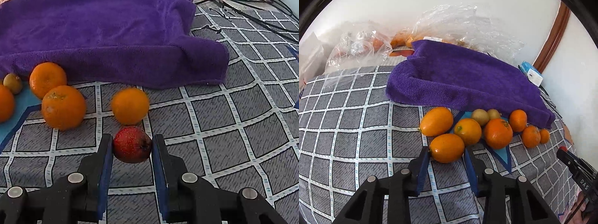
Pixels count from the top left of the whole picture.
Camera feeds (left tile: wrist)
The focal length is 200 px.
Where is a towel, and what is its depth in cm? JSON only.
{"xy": [89, 30], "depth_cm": 27.2}
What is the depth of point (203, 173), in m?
0.14
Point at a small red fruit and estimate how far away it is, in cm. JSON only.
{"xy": [131, 148], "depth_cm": 10.6}
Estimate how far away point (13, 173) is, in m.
0.14
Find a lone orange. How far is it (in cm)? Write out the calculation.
Pixel: (130, 105)
Opposite edges: (110, 107), (149, 105)
Span in the image = sqrt((149 - 110)^2 + (107 - 105)^2) = 39 px
Physical span: about 3.3 cm
Depth = focal length * physical span / span in the image = 200 * 3.3 / 39 = 16.9 cm
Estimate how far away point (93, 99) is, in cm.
19.8
